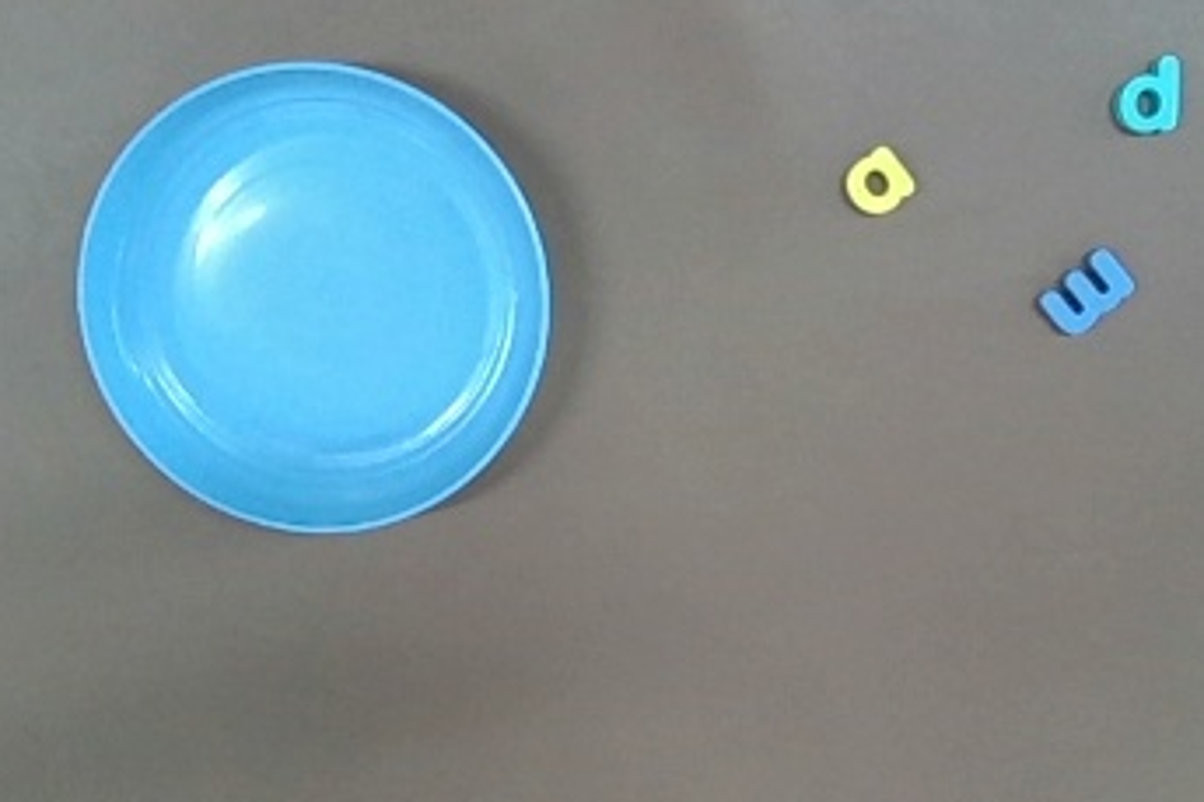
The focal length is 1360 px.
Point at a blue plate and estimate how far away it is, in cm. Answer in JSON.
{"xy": [313, 292], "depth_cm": 58.5}
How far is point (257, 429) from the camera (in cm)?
59.2
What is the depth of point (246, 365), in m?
0.589
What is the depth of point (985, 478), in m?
0.600
